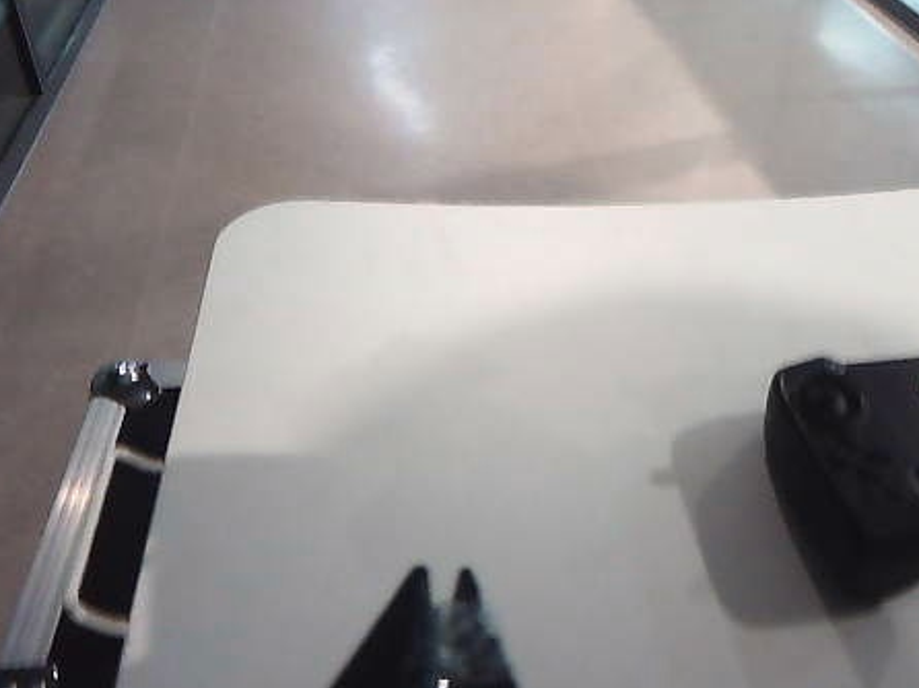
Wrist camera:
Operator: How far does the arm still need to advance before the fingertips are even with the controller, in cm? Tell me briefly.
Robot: Approximately 24.0 centimeters.
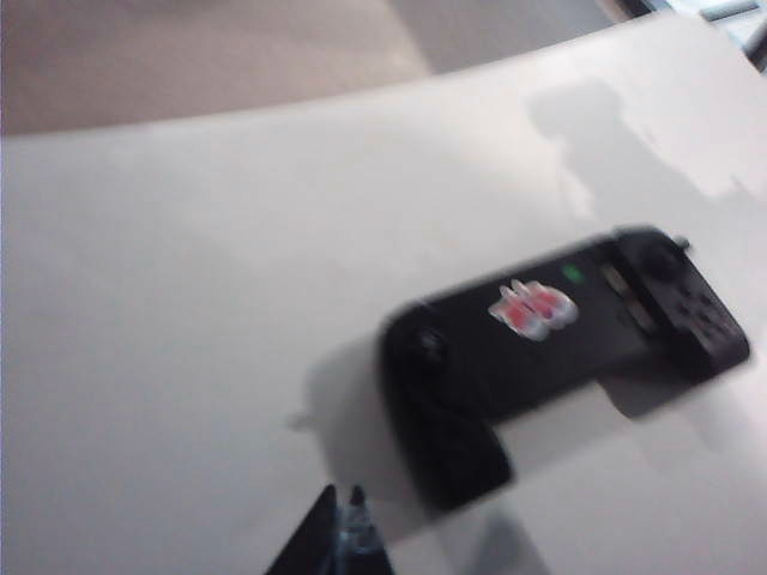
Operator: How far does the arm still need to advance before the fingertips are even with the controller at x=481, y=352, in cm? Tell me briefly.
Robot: Approximately 18.8 centimeters.
